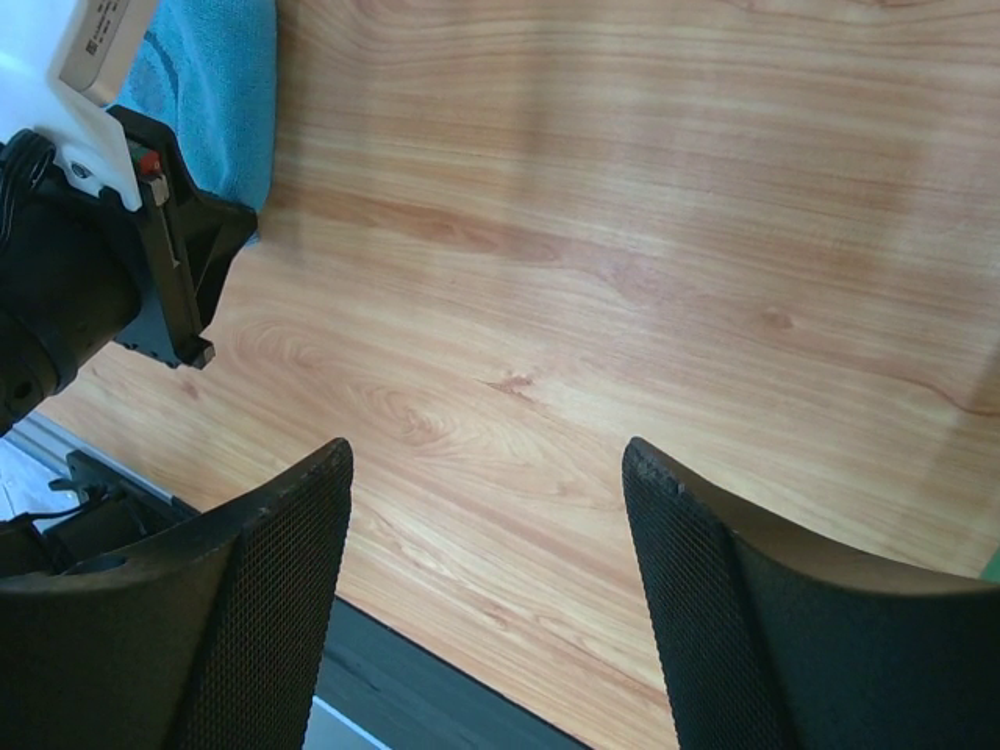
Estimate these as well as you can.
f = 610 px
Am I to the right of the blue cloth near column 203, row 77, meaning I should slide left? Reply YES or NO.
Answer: YES.
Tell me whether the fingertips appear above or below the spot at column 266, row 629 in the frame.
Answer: In the frame, the fingertips are above the spot at column 266, row 629.
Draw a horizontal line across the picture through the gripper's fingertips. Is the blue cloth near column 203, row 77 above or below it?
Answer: In the picture, the blue cloth near column 203, row 77 is above the gripper's fingertips.
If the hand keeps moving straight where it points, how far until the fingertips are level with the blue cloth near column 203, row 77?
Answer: 20.1 centimetres from the fingertips.
